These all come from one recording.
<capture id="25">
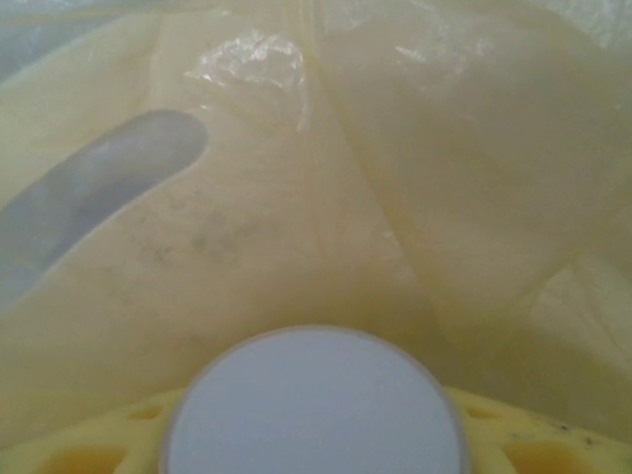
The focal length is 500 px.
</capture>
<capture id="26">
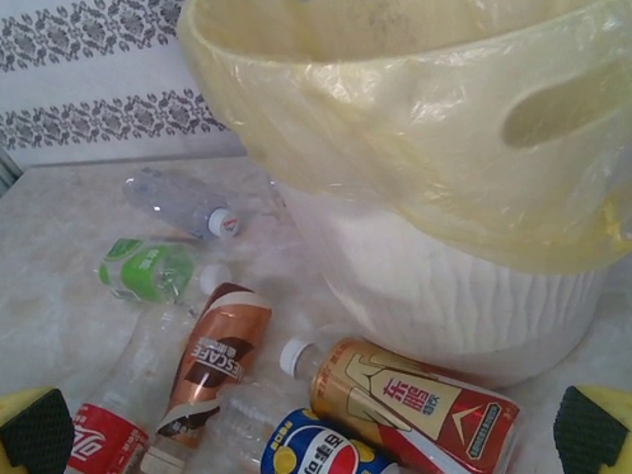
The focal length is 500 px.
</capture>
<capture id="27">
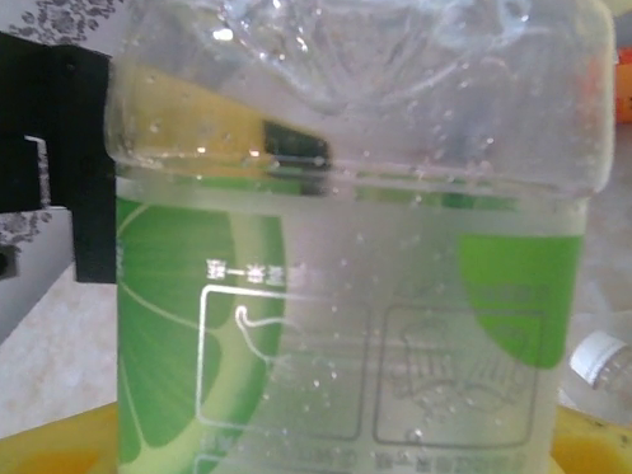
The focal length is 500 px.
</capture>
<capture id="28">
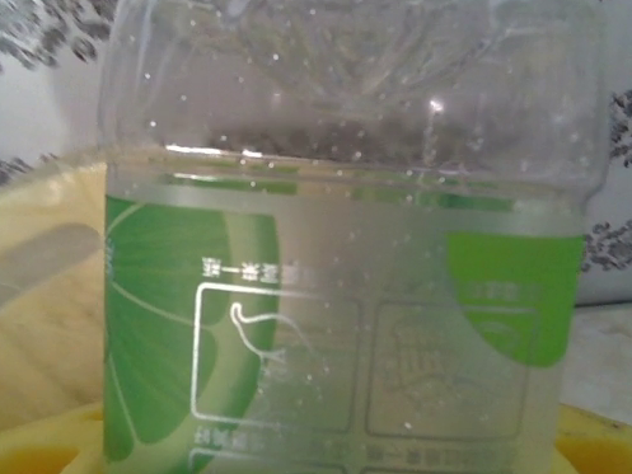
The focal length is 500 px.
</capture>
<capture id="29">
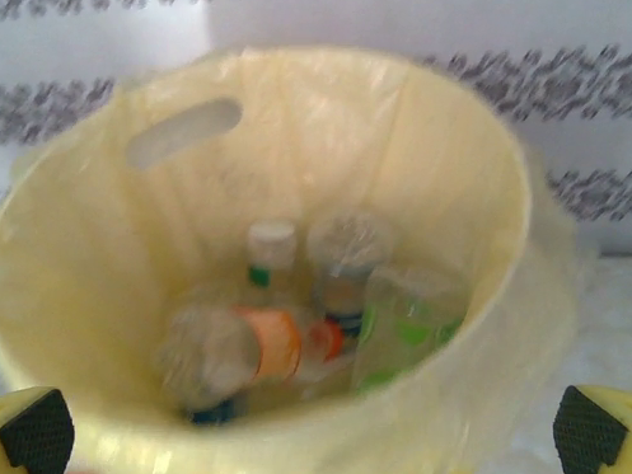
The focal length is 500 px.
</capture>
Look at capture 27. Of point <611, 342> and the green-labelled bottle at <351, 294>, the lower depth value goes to the green-labelled bottle at <351, 294>.
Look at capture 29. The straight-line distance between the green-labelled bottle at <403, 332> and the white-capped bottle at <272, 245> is 14.5 cm.
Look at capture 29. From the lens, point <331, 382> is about 37.0 cm away.
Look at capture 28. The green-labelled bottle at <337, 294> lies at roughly 5.5 cm from the camera.
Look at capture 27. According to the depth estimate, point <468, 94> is 5.7 cm from the camera.
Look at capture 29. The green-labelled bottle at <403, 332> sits 31.1 cm from the camera.
